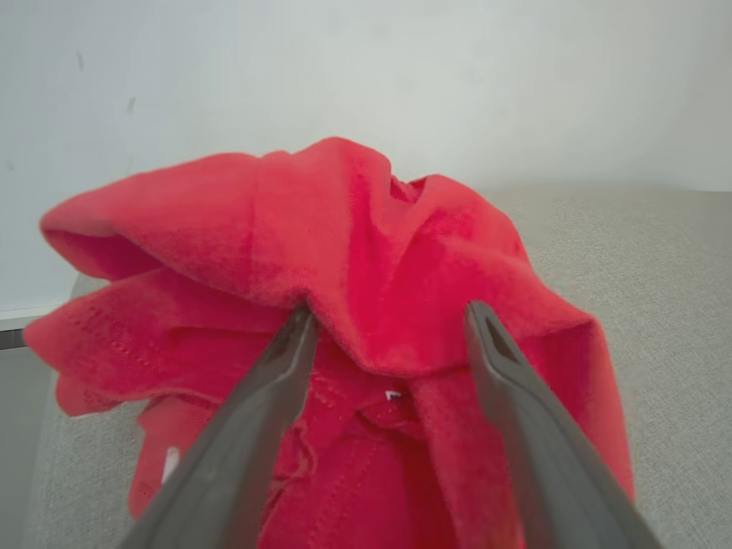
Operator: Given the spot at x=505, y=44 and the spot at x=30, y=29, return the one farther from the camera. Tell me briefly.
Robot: The spot at x=505, y=44 is more distant.
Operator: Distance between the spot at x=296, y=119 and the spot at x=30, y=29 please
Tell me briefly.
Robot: Roughly 8.7 in in a straight line.
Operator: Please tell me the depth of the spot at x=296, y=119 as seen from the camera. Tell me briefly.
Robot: About 16.3 in from the camera.
